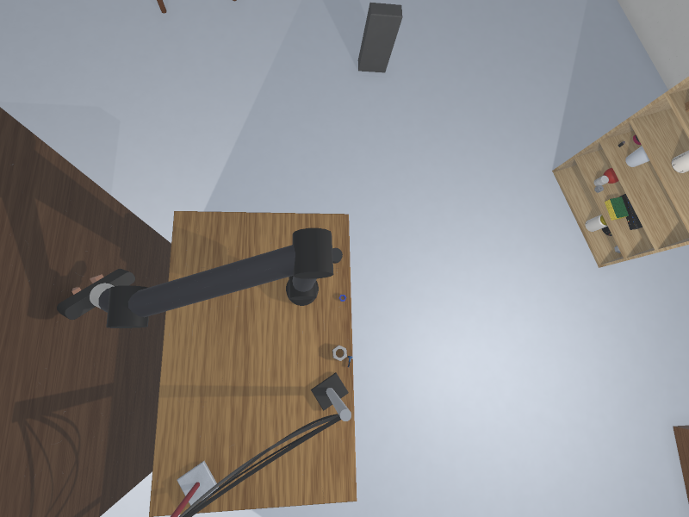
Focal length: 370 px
How far does the spot at [240, 513] lie from the point of view of this shot? [m] Round it. -> 1.5 m
Depth reading at the spot at [52, 15]? [m] Round it. -> 1.9 m
Could you estimate how far the spot at [266, 451] is from the camera? [m] Round it. -> 0.8 m
Distance of the spot at [516, 86] from the lens? [m] Round it. -> 2.2 m
